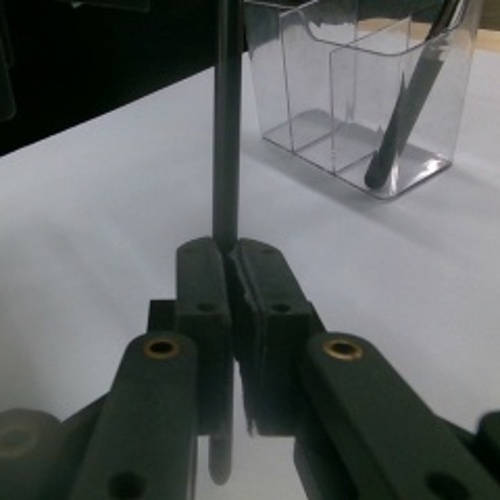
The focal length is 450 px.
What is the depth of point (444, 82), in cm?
23.2
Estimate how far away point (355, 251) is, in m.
0.24
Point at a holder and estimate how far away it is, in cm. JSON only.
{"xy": [328, 88], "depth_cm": 25.4}
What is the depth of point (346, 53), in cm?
22.9
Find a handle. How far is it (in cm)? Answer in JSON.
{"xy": [226, 157], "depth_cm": 8.6}
